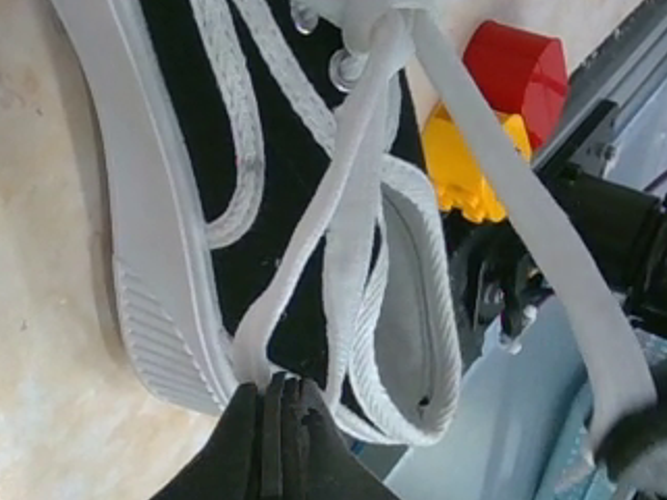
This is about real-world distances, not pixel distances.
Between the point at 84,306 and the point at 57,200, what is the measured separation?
0.036 meters

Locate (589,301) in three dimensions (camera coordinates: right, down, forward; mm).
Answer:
(42, 9, 150)

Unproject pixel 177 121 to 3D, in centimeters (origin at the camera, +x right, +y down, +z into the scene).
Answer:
(-3.2, -2.6, 18.3)

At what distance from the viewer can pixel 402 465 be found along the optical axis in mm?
536

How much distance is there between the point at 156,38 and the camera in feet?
0.559

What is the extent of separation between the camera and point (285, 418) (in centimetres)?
12.2

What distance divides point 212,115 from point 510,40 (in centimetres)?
24.4

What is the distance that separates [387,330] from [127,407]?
9.1cm

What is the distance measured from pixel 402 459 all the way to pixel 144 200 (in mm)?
359

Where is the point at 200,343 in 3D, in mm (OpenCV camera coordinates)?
(-34, 24, 223)

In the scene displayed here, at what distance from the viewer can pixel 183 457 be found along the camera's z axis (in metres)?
0.317

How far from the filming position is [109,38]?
0.176m

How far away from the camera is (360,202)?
7.12 inches

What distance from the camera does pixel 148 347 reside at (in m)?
0.239

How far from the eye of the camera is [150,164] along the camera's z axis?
0.196 metres

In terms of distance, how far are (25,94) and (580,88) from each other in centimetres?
44.5

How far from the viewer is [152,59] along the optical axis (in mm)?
174

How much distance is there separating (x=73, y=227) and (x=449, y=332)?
105 millimetres
